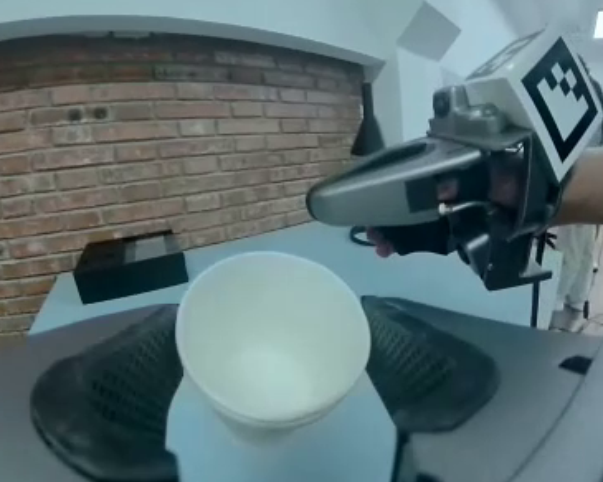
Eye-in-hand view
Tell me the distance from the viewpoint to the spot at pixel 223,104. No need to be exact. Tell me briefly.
From where the picture was taken, the spot at pixel 223,104 is about 27 inches away.

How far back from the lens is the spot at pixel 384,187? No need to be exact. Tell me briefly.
The spot at pixel 384,187 is at a depth of 5 inches.

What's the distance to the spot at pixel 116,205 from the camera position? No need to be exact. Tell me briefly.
The camera is separated from the spot at pixel 116,205 by 23 inches.

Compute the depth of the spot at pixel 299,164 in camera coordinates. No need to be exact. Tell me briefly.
The camera sees the spot at pixel 299,164 at a depth of 36 inches.

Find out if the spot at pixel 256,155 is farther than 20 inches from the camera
Yes

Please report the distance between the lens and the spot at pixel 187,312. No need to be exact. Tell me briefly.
Relative to the camera, the spot at pixel 187,312 sits at a depth of 3 inches.

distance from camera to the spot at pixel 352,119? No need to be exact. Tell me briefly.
The spot at pixel 352,119 is at a depth of 40 inches.

